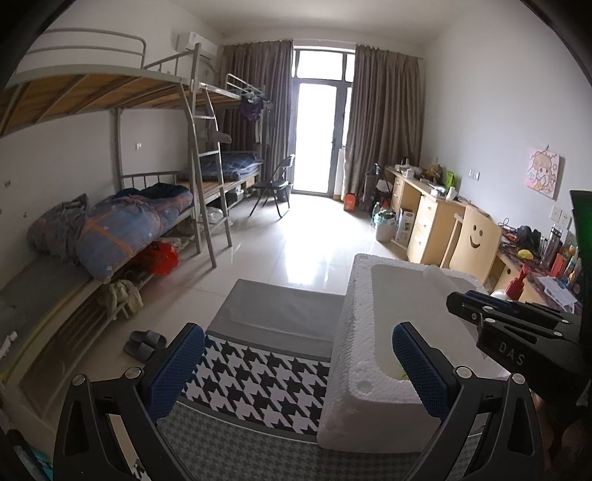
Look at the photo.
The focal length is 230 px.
I'd like the distance from the camera to the cloth located at 259,374. (Unit: mm) Reply in plain English. Answer missing if you can't see it.
Answer:
As far as I can tell, the cloth located at 259,374 is 282 mm from the camera.
Estimate how far from the lens point 429,185 is. (Unit: mm) Reply in plain English.
Answer:
Point 429,185 is at a depth of 1953 mm.
What is the distance between the camera and point 211,325 in mm? Reply in plain English.
Answer:
The z-distance from the camera to point 211,325 is 350 mm.
Looking at this photo, what's the depth of the smiley-face chair in mm? Reply in plain English. Answer missing if you can't see it.
Answer:
The picture puts the smiley-face chair at a depth of 907 mm.
